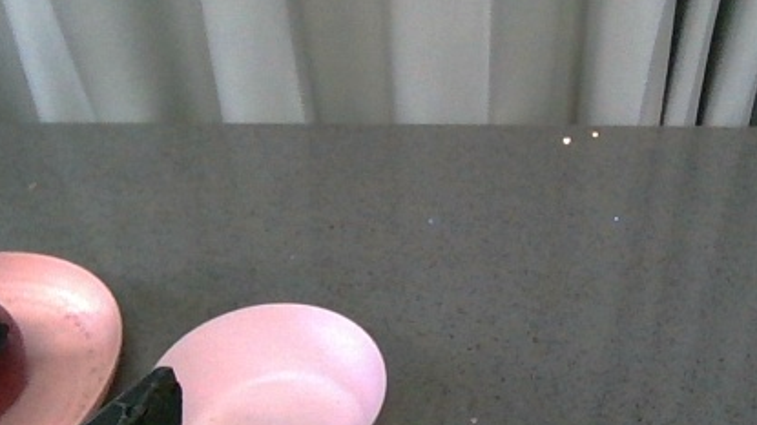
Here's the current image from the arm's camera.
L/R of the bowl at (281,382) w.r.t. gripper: left
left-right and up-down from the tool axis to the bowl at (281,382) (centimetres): left 9 / down 23
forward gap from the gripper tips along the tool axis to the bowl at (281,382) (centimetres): 25
